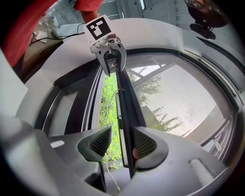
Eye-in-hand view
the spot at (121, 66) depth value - 7.9 inches
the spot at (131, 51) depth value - 14.4 inches
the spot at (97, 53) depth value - 6.1 inches
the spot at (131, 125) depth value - 4.0 inches
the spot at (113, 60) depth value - 15.1 inches
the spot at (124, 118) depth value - 4.3 inches
